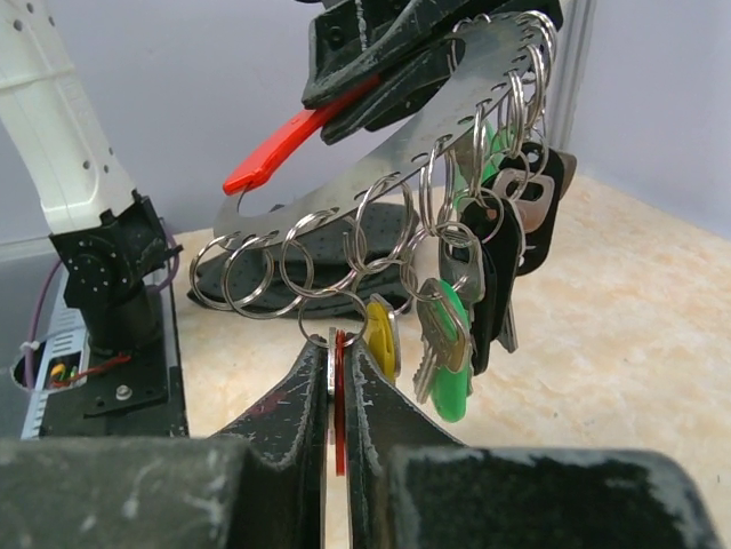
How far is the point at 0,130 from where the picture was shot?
2.040 feet

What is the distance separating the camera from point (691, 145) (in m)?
0.713

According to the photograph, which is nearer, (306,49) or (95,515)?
(95,515)

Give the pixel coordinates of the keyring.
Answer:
[361,235]

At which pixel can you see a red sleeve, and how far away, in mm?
(286, 145), 167 mm

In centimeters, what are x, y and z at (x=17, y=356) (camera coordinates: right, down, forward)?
(-35.2, 8.3, 48.6)

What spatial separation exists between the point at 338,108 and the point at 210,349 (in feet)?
1.246

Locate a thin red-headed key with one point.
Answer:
[337,400]

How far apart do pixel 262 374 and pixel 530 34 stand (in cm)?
38.7

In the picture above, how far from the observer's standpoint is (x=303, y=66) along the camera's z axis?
0.718 meters

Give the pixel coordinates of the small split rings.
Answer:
(257, 280)

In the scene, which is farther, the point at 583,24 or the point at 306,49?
the point at 583,24

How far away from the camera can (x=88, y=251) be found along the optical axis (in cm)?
40.5

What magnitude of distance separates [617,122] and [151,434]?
821 mm

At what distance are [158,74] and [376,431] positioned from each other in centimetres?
70.6

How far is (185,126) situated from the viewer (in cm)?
70.1

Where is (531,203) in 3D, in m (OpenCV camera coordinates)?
(0.049, -0.021, 0.146)

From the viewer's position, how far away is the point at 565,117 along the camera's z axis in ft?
2.998

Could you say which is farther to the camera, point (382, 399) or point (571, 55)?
point (571, 55)

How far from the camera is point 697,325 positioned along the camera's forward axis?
516 mm

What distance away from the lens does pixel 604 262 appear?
62.6 cm
